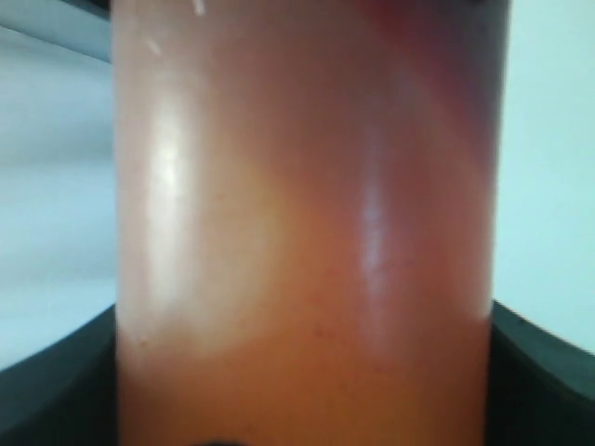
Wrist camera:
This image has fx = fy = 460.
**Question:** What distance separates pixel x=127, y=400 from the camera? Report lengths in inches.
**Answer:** 3.4 in

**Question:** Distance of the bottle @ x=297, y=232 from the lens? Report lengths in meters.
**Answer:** 0.071 m

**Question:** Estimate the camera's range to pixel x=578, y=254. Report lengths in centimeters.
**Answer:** 34.4 cm

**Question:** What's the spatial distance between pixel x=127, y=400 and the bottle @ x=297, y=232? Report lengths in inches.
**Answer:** 1.9 in

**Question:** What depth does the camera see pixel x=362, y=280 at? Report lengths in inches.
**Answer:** 2.8 in

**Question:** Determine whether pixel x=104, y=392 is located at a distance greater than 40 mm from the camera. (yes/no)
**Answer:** yes

